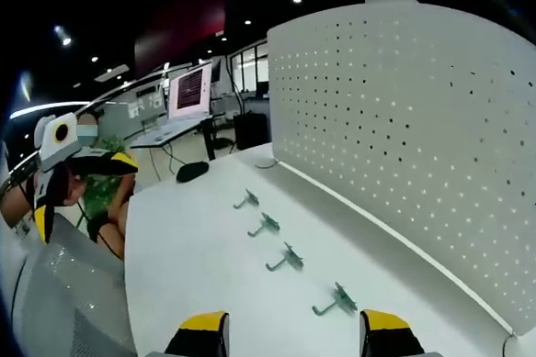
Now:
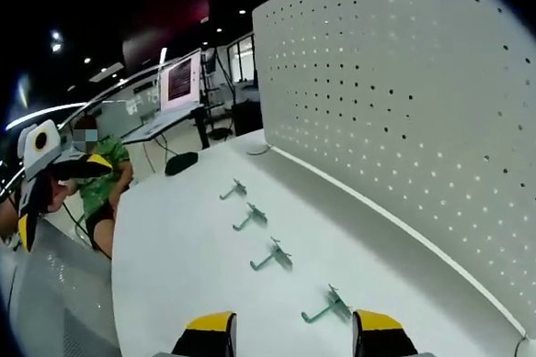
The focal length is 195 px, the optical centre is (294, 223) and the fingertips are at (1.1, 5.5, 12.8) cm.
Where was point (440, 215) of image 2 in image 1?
[430, 226]
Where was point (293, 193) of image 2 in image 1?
[303, 206]
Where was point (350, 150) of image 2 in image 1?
[353, 169]
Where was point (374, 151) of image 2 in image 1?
[374, 171]
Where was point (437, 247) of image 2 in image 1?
[426, 253]
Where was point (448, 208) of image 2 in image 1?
[436, 220]
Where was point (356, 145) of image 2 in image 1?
[359, 165]
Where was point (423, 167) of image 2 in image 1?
[416, 185]
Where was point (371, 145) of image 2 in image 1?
[372, 165]
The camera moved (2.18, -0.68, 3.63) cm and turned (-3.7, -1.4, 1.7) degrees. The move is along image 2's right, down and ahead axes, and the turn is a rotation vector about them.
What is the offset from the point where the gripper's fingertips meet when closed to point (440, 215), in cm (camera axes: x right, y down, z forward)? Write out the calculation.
Same point in image 1: (430, 226)
Lens distortion: too large to triangulate
Estimated depth ≈ 19.3 cm
Right of the camera ≈ 18.3 cm
Down from the camera ≈ -1.1 cm
From the fingertips = (right, down, depth) − fingertips = (18.3, -1.1, 19.3) − (1.1, 5.5, 12.8) = (17.2, -6.6, 6.5) cm
Between the fingers? no
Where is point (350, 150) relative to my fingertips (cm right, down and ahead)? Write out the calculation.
Same point in image 1: (353, 169)
Lens distortion: small
Without the rotation = (353, 169) rotated by (3.7, 1.4, -1.7) degrees = (358, 153)
Disparity in x = 358 − 350 = 8 px, too small to triangulate
Estimated depth ≈ 27.0 cm
Right of the camera ≈ 8.5 cm
Down from the camera ≈ -11.0 cm
From the fingertips = (right, down, depth) − fingertips = (8.5, -11.0, 27.0) − (1.1, 5.5, 12.8) = (7.4, -16.5, 14.2) cm
Between the fingers? no
